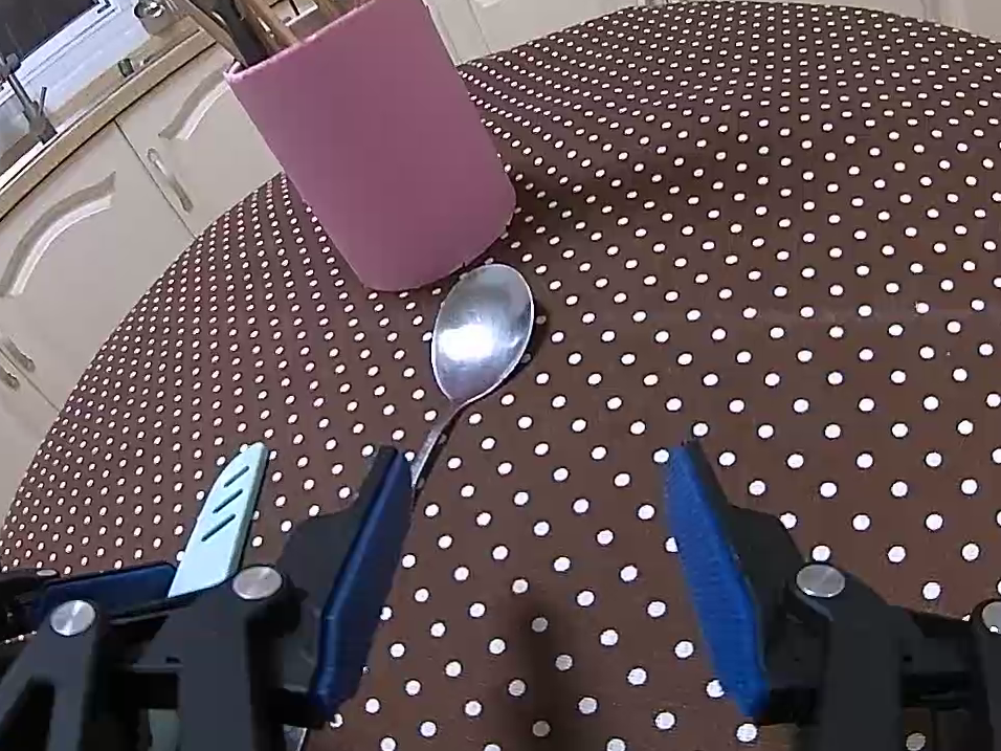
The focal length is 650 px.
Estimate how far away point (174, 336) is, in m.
0.307
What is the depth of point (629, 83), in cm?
32.4
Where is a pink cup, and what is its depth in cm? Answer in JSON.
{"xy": [369, 119], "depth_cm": 21.2}
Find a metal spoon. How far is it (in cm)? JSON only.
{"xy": [485, 323], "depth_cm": 20.4}
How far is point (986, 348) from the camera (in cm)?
14.0
